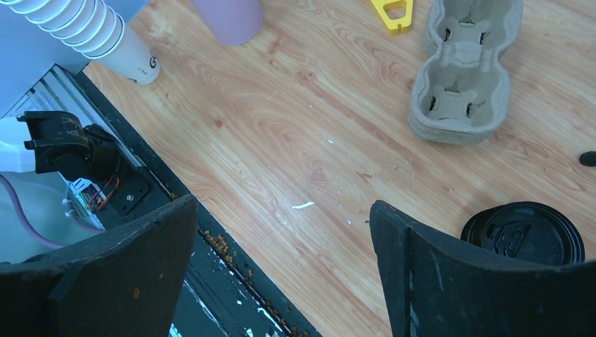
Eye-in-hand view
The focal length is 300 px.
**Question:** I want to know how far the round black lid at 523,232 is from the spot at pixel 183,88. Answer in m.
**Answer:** 0.555 m

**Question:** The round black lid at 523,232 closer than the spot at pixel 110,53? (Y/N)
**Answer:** Y

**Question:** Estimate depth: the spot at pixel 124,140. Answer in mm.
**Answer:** 579 mm

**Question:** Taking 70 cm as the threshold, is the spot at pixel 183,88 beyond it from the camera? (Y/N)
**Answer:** N

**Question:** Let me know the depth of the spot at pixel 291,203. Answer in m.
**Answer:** 0.457 m

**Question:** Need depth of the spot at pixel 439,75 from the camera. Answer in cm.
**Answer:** 39.1 cm

